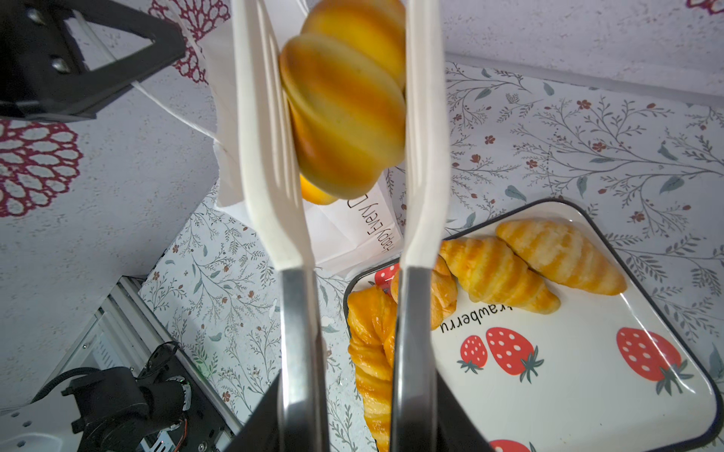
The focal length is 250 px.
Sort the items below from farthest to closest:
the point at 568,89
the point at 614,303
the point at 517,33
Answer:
the point at 517,33 > the point at 568,89 > the point at 614,303

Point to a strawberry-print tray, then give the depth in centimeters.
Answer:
(587,372), 29.0 centimeters

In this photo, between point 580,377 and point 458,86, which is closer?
point 580,377

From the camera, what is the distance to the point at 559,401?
28.9cm

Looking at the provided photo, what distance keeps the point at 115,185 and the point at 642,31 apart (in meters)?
0.919

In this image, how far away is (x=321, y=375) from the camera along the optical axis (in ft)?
0.197

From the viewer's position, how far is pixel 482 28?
468 millimetres

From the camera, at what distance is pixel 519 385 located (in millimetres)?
304

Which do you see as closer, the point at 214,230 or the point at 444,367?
the point at 444,367

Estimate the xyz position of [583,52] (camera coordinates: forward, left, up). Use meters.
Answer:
(0.419, -0.372, 0.260)

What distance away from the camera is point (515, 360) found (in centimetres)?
31.3

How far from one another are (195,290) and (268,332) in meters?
0.192

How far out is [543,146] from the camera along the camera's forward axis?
1.303 ft

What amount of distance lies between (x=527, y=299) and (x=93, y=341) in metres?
0.799

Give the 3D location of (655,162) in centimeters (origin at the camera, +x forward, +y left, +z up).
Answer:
(34.6, -40.6, 7.3)

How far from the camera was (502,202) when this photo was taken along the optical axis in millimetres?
386

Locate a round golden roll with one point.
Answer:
(344,117)

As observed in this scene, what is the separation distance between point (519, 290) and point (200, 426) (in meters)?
0.498

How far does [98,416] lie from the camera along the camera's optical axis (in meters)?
0.288
